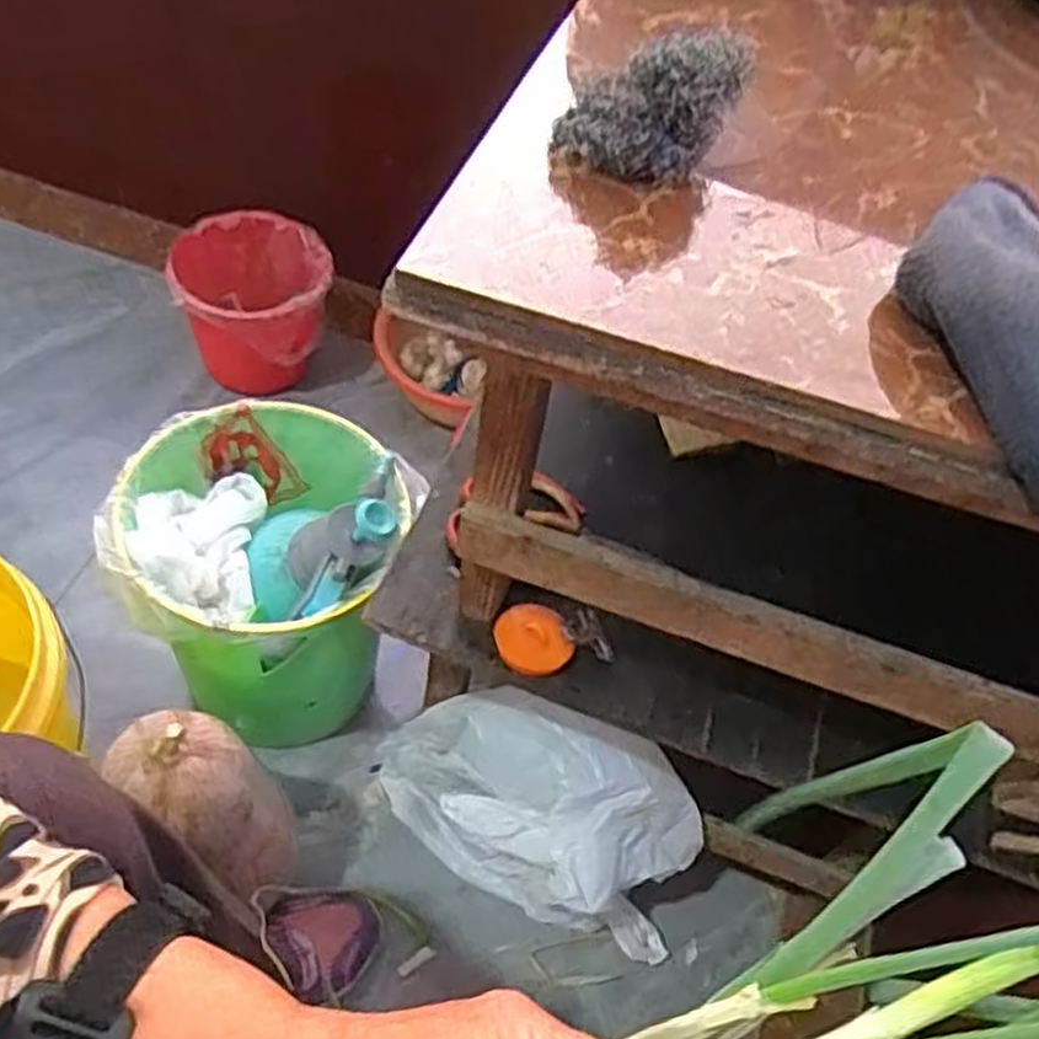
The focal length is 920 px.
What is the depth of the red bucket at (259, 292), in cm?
114.3
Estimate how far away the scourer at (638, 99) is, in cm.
43.5
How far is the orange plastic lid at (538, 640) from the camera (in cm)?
64.9
